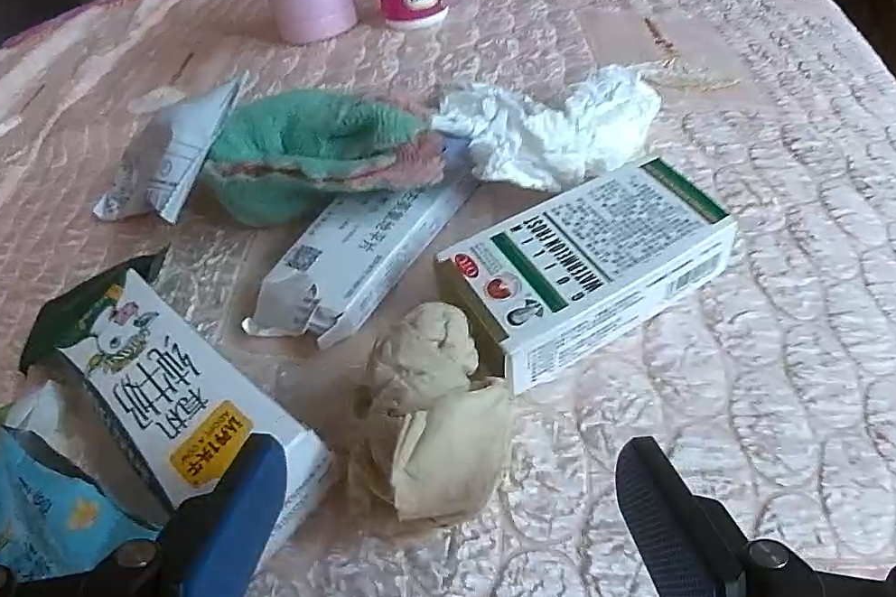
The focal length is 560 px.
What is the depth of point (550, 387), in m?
0.188
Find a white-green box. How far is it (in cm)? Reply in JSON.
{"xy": [591, 270], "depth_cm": 18.0}
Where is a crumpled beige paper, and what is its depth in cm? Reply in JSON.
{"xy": [428, 424], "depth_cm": 14.0}
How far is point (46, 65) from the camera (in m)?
0.572
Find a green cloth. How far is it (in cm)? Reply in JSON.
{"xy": [311, 153], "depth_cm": 22.7}
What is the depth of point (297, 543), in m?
0.163
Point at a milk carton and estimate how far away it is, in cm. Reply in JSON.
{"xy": [184, 396], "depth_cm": 15.7}
